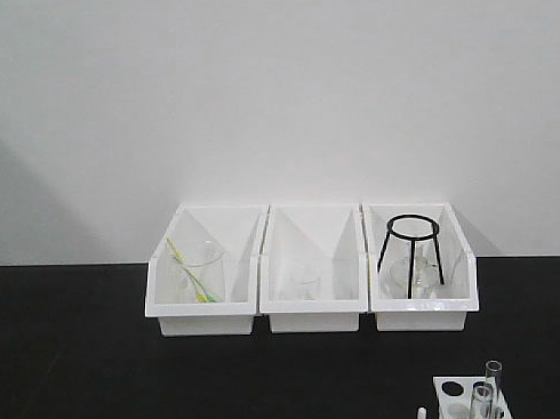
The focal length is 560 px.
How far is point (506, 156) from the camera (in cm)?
95.1
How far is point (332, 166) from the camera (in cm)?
95.6
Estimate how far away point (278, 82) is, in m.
0.893
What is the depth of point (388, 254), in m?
1.001
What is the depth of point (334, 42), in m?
0.867
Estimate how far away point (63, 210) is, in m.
0.972
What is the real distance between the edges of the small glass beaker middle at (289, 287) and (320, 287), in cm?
5.1
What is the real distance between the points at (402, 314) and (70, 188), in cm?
60.5
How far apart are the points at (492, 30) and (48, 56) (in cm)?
68.5
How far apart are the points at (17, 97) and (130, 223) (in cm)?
26.5
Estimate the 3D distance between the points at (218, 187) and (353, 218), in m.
0.237
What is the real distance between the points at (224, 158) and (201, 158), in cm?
3.8
